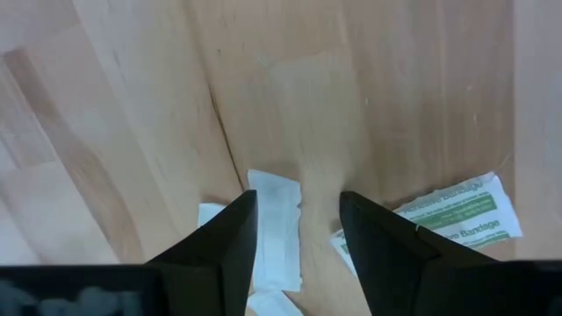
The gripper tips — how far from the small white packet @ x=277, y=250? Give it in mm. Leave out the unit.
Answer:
25
